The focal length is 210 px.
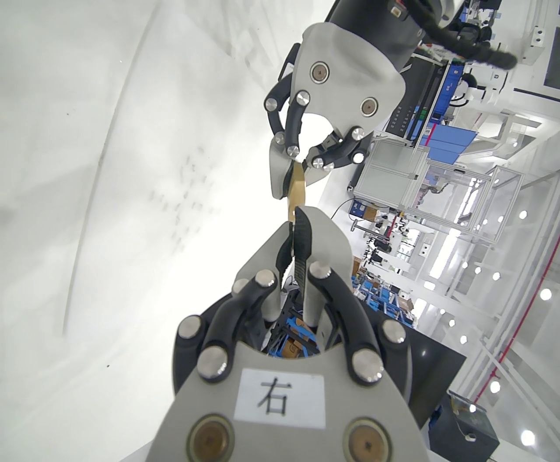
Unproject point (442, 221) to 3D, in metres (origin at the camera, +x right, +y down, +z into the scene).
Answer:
(2.163, 0.025, 2.824)

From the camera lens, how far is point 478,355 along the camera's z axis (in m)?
3.959

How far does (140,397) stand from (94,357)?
13.7cm

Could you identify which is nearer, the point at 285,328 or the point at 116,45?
the point at 116,45

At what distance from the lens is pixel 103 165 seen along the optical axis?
152 mm

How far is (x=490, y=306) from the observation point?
4.202 meters

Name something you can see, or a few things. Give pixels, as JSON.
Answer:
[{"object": "lock", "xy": [296, 186]}, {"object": "key", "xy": [291, 217]}]

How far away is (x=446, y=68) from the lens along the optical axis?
237.9 centimetres

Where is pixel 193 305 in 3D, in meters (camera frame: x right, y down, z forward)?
(-0.133, 0.126, 0.295)

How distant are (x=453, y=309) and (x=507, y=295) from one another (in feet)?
3.825

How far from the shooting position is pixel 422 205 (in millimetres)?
3216

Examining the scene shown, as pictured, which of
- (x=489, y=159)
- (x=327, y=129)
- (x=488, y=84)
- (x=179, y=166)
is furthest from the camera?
(x=489, y=159)

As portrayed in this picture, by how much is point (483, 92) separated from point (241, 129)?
4564 mm

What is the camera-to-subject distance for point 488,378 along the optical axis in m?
3.621

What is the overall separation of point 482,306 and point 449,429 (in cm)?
325.3

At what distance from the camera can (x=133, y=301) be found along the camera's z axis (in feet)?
0.704

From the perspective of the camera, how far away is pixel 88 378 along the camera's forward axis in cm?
20.0

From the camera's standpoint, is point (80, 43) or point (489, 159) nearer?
point (80, 43)
